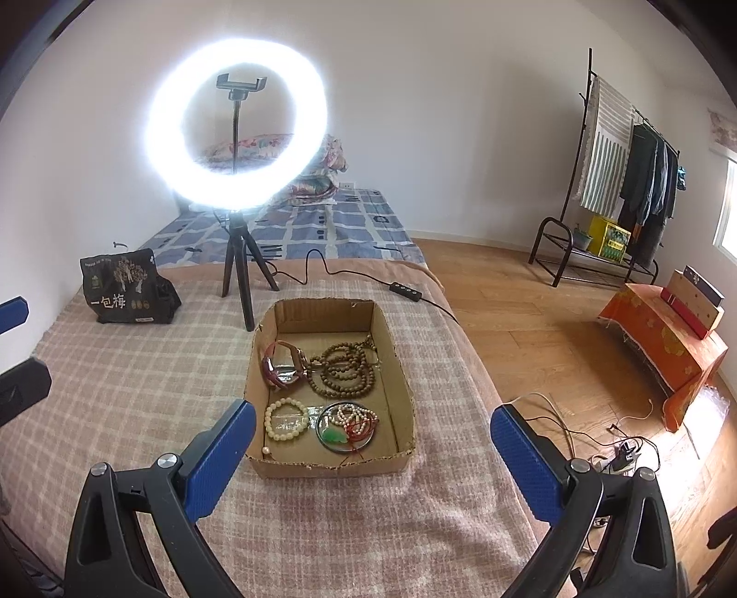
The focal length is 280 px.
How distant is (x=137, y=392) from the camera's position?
1.007ft

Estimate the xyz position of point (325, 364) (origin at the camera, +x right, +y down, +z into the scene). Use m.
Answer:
(-0.061, 0.061, 0.379)

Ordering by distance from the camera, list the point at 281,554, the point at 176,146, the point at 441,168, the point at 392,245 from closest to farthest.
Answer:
the point at 281,554
the point at 176,146
the point at 392,245
the point at 441,168

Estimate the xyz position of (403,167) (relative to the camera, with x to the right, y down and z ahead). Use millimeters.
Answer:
(201, -928, 1543)

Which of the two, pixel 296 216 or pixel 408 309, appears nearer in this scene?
pixel 408 309

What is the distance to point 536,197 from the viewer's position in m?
1.666

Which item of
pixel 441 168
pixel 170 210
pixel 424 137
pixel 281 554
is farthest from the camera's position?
pixel 441 168

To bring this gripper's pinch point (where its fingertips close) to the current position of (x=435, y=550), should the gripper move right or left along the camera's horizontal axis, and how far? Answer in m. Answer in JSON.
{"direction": "right", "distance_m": 0.063}

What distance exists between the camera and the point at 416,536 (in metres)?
0.221

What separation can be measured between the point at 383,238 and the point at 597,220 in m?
1.685

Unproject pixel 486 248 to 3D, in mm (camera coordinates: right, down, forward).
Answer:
(824, -507, 1854)

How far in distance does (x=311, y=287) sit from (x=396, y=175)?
1319mm

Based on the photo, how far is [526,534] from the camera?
0.683 ft

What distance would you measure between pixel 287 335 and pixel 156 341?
0.823 ft

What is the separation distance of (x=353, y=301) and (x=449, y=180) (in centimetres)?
154.3

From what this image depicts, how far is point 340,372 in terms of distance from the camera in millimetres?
389

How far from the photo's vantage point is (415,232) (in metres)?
1.816

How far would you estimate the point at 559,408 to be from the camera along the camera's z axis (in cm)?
76.4

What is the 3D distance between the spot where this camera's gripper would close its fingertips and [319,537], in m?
0.204

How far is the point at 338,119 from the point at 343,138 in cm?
12.7

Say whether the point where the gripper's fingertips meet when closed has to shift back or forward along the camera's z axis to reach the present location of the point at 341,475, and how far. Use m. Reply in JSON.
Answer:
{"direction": "forward", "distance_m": 0.129}

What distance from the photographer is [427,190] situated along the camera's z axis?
1643 mm

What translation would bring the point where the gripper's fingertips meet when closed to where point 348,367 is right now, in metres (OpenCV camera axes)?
(-0.032, 0.029, 0.256)

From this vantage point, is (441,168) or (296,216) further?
(441,168)

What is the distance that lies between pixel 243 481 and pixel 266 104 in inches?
67.98

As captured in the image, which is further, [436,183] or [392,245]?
[436,183]

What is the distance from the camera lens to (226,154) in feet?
3.045
